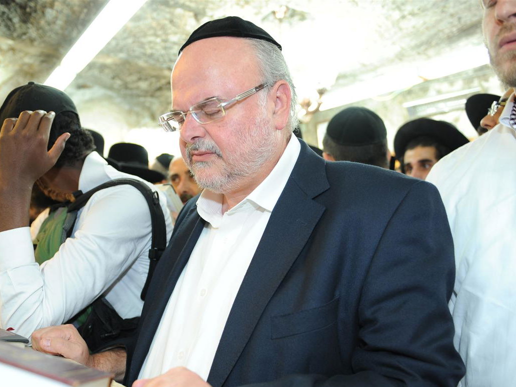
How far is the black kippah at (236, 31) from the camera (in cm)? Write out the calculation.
Opposite edges: (178, 50), (281, 46)
Physical span ≈ 16.2 cm
Apparent span = sqrt((281 - 178)^2 + (50 - 46)^2) = 103 px
Focal length ≈ 470 px
Distance from the camera = focal length * physical span / apparent span = 470 * 16.2 / 103 = 73.9 cm
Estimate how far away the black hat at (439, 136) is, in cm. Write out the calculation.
Opposite edges: (394, 152), (467, 138)
Physical span ≈ 24.9 cm
Apparent span = sqrt((467 - 394)^2 + (152 - 138)^2) = 74 px
Distance from the camera = focal length * physical span / apparent span = 470 * 24.9 / 74 = 158.1 cm
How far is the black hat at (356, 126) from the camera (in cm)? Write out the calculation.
Opposite edges: (325, 129), (386, 129)
Physical span ≈ 15.3 cm
Apparent span = 386 - 325 = 61 px
Distance from the camera = focal length * physical span / apparent span = 470 * 15.3 / 61 = 117.9 cm
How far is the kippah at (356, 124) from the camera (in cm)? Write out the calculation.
Opposite edges: (325, 129), (386, 129)
Physical span ≈ 15.2 cm
Apparent span = 386 - 325 = 61 px
Distance from the camera = focal length * physical span / apparent span = 470 * 15.2 / 61 = 117.1 cm
